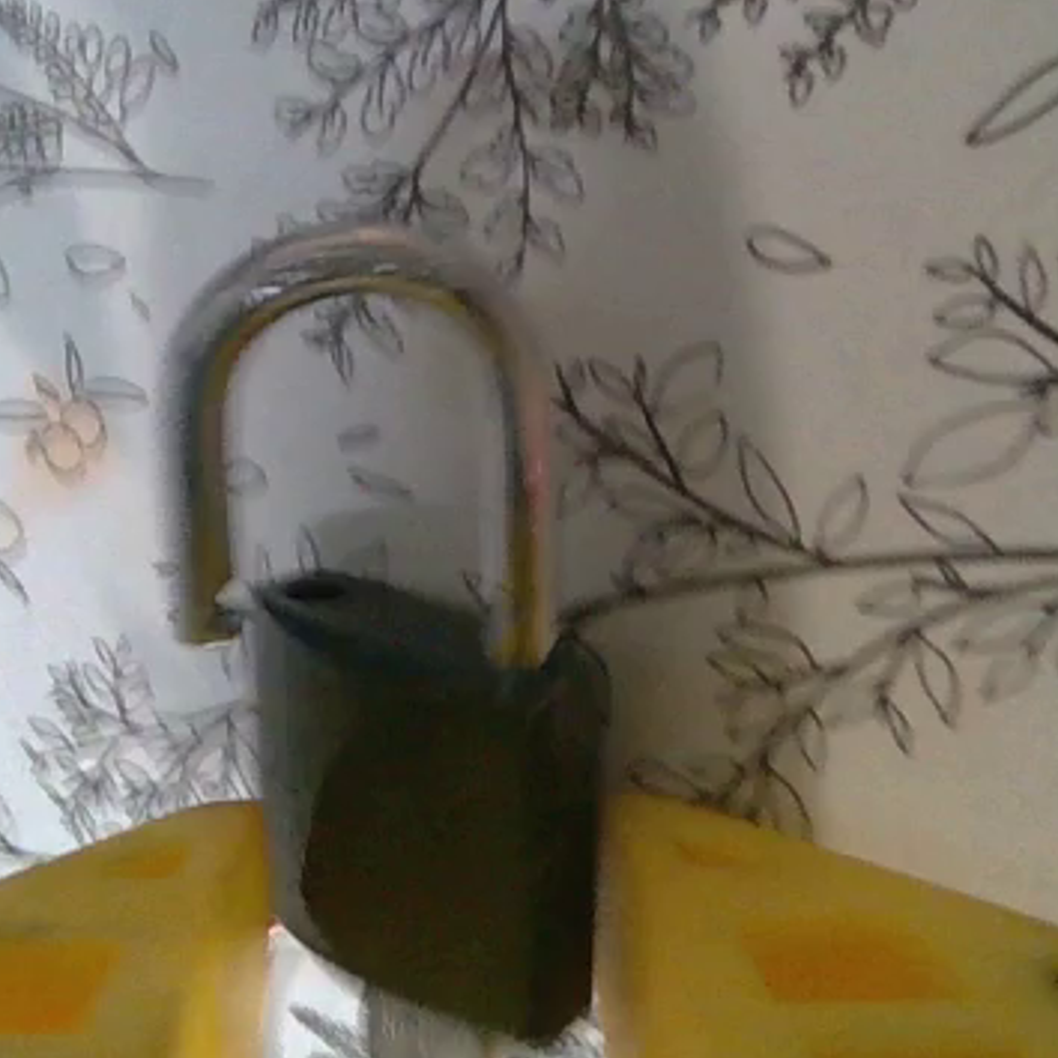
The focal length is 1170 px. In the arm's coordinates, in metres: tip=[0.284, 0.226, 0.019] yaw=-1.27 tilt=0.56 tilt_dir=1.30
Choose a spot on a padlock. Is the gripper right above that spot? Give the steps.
Padlock: pixel (428, 727)
Going straight down, the gripper lands at: (429, 856)
Offset right in the image ≈ 0.003 m
Offset up in the image ≈ 0.015 m
Image right, in the arm's axes = (cos(yaw), sin(yaw)) = (cos(-1.27), sin(-1.27)) = (0.296, -0.955)
Image up, in the arm's axes = (-sin(yaw), cos(yaw)) = (0.955, 0.296)
Move = offset right × image right + offset up × image up = 0.003 × (0.296, -0.955) + 0.015 × (0.955, 0.296) = (0.015, 0.002) m
New position = tip + move = (0.284, 0.226) + (0.015, 0.002) = (0.299, 0.228) m
Distance to move = √(0.015² + 0.002²) = 0.015 m
Lined up (within 0.02 m)? 0.015 < 0.02, so yes
